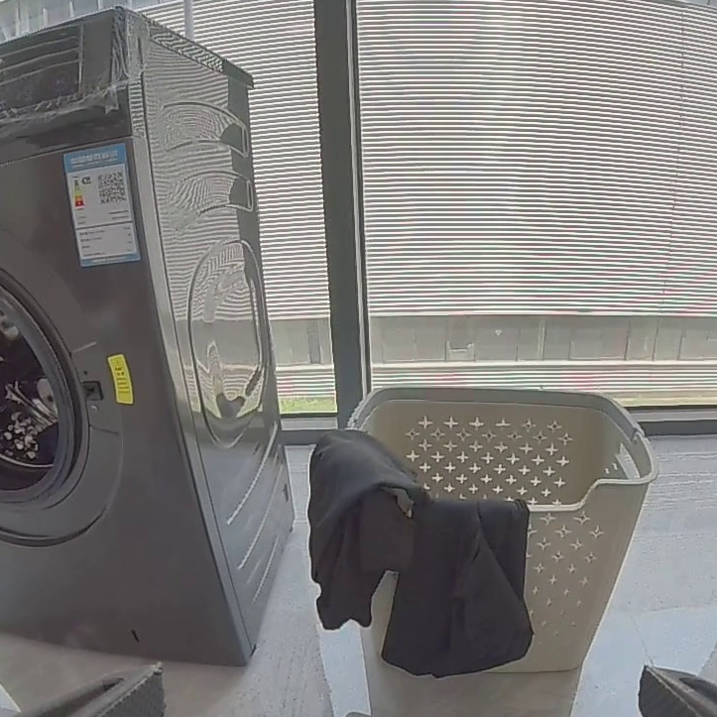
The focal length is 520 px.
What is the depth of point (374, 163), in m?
1.135
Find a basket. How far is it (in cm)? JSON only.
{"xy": [568, 454], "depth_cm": 78.4}
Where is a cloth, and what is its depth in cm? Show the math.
Location: (456, 554)
Edge pixels: (309, 553), (525, 553)
Span in pixels = 525 − 309 = 216 px
Actual span ≈ 24.5 cm
Depth = focal length × actual span / span in pixels = 520 × 24.5 / 216 = 59.0 cm
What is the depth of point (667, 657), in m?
0.699
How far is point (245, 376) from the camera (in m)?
0.713
